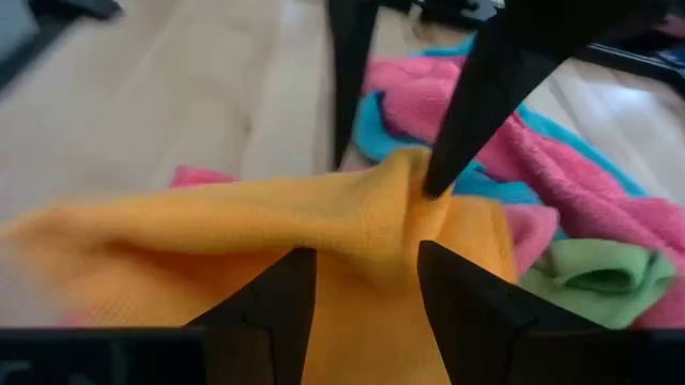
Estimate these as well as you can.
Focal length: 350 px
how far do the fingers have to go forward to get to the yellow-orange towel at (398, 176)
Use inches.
0.7 in.

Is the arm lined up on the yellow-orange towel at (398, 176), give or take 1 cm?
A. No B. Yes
A. No

